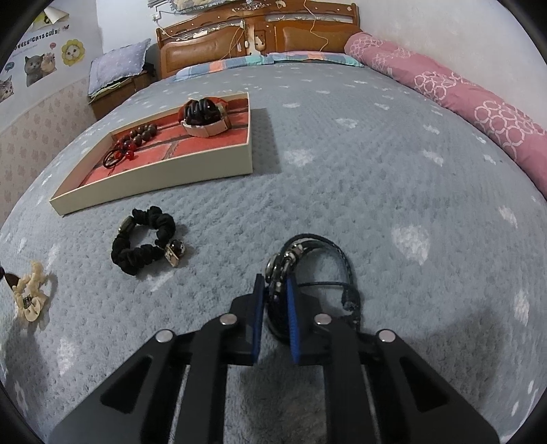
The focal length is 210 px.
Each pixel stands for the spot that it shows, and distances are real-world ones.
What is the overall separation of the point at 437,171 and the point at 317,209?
17.6 cm

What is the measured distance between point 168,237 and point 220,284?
0.190ft

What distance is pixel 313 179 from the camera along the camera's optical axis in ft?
0.643

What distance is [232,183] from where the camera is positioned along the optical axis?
0.203 metres

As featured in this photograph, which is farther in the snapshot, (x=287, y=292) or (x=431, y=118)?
(x=431, y=118)

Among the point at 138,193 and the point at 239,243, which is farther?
the point at 138,193

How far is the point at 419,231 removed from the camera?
14.3cm

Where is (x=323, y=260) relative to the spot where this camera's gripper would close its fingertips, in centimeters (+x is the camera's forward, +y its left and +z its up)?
(1.0, -3.2, 1.2)

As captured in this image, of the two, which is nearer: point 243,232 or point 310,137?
point 243,232

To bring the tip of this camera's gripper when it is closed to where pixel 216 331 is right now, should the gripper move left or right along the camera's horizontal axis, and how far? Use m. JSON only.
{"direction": "left", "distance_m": 0.022}

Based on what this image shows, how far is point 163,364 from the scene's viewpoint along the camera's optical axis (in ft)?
0.161

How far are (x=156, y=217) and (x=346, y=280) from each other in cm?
15.5

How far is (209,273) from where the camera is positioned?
5.48 inches

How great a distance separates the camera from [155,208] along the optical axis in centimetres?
17.0

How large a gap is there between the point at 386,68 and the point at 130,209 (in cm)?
123.0

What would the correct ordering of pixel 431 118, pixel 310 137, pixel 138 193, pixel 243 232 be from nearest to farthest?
pixel 243 232 < pixel 138 193 < pixel 310 137 < pixel 431 118

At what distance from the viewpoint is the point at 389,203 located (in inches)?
6.58

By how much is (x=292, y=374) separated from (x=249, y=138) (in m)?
0.199

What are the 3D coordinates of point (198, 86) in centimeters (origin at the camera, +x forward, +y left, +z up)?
(69.9, 31.5, 57.4)

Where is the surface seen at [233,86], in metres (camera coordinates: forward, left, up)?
(0.586, 0.136, 0.462)

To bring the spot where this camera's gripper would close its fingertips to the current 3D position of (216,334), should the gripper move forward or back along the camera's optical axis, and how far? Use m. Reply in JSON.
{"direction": "back", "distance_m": 0.062}

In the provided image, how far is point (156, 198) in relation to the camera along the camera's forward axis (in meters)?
0.198

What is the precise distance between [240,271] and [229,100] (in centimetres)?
34.3

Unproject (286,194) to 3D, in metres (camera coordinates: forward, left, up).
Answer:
(0.185, -0.011, 0.026)

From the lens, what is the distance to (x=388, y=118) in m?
0.310

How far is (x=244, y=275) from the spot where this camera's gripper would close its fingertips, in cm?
2.2

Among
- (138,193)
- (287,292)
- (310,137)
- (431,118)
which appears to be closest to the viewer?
(287,292)
